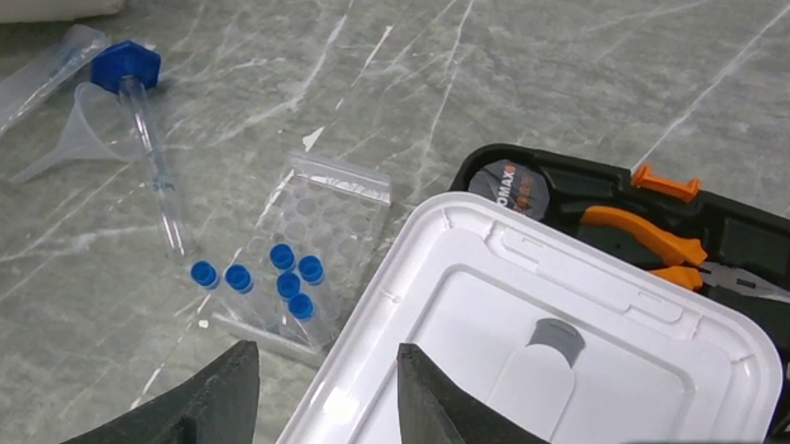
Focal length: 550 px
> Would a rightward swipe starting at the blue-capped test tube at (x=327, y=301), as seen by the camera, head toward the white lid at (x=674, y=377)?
yes
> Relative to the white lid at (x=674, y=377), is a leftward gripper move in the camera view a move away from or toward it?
away from
